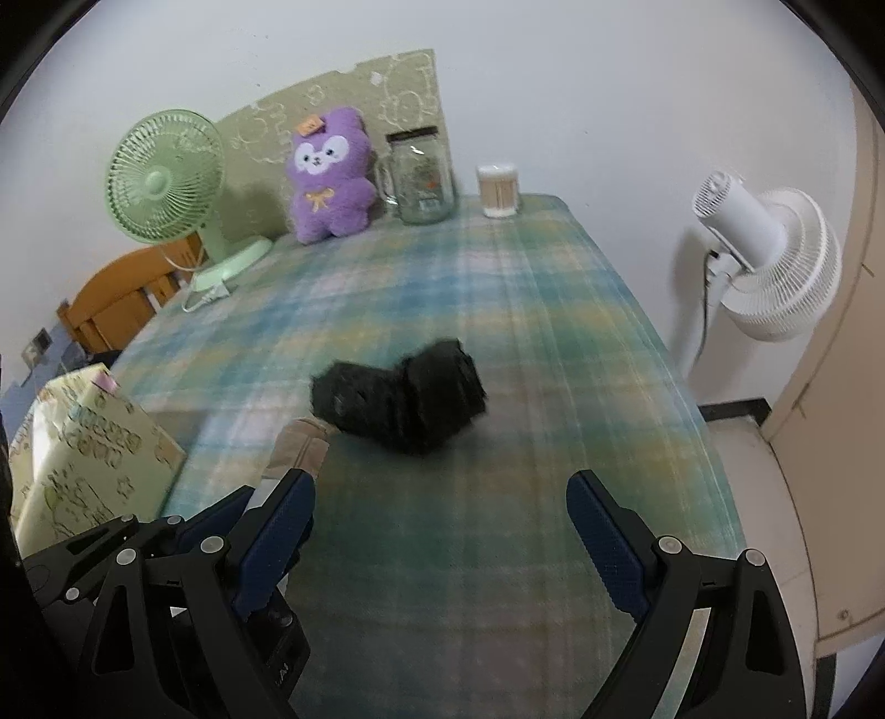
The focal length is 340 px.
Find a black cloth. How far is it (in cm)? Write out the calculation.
Pixel: (410, 408)
Edge pixels: (392, 368), (410, 453)
Span in the image = √((410 − 392)² + (453 − 368)²) = 87 px
Real span ≈ 4.4 cm
Depth = focal length × real span ÷ span in the image = 340 × 4.4 ÷ 87 = 17.2 cm
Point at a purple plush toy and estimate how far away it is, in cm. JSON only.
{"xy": [327, 168], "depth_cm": 40.3}
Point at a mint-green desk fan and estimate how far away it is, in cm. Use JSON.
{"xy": [180, 188], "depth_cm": 31.4}
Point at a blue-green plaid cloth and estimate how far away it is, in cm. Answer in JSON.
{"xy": [447, 588], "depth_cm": 12.6}
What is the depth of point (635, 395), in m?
0.180
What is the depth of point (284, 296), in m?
0.352
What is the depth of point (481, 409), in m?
0.164
